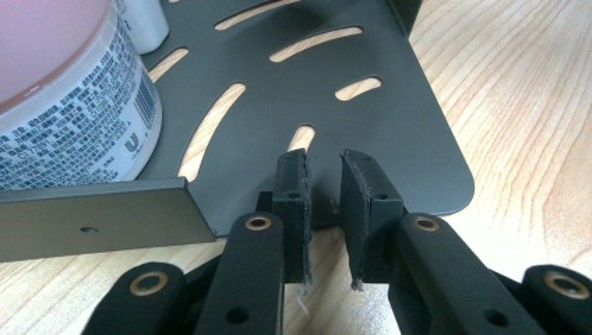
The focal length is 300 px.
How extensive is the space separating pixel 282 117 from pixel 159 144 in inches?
2.07

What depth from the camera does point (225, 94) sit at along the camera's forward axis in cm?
14.1

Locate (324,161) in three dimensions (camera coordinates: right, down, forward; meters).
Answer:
(0.012, -0.002, 0.122)

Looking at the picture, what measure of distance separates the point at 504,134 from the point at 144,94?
15.1 centimetres

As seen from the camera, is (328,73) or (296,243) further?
(328,73)

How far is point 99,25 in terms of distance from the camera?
0.081m

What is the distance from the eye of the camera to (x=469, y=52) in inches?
6.44

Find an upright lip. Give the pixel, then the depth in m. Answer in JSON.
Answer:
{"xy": [98, 215], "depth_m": 0.079}

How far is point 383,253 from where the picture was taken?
7.3 centimetres

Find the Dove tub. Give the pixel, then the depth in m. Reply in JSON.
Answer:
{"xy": [63, 105], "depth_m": 0.076}

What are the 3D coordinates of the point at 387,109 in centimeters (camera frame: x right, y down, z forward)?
(4.2, -2.6, 13.8)

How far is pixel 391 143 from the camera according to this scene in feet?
0.420

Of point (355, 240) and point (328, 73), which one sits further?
point (328, 73)

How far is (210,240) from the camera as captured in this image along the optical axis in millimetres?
103

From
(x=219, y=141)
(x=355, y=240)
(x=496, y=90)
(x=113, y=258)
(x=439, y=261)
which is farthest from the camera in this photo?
(x=496, y=90)

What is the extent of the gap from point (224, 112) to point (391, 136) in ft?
0.244

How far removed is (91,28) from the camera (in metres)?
0.078

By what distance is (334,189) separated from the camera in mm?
116

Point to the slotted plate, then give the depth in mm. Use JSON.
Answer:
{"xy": [335, 90], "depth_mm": 144}
